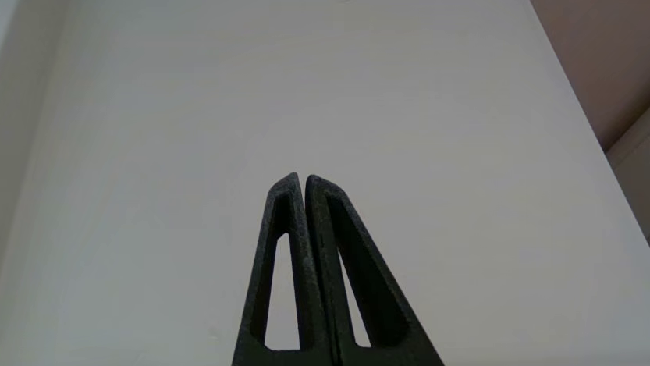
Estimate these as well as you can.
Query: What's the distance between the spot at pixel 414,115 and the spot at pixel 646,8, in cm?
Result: 50.7
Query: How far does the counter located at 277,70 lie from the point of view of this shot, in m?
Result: 0.371
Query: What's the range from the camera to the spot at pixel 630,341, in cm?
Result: 27.7
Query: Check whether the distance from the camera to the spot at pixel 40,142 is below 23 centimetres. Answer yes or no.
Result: No.
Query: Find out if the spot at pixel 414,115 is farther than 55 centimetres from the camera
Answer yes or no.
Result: No.
